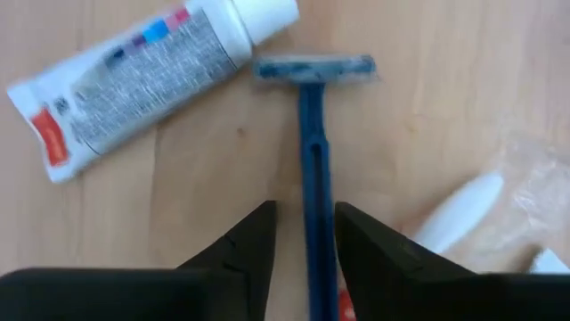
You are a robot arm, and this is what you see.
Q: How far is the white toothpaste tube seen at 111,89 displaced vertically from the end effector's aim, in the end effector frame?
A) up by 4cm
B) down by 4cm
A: A
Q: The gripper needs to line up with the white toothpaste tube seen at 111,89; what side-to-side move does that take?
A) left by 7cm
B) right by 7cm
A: A
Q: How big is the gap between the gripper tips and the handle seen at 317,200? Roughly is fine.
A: 1cm
